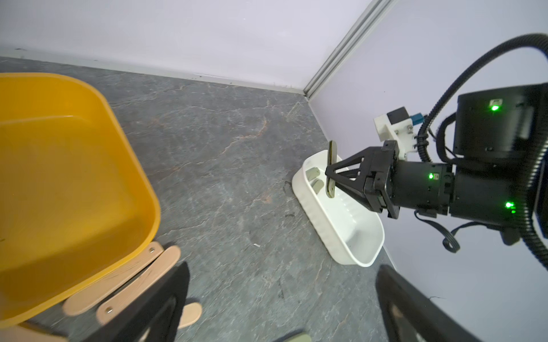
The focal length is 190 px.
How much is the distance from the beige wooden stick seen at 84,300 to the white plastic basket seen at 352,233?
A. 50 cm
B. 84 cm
A
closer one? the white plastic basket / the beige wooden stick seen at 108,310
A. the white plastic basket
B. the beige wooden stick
B
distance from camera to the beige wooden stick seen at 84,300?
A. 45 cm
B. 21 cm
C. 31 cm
B
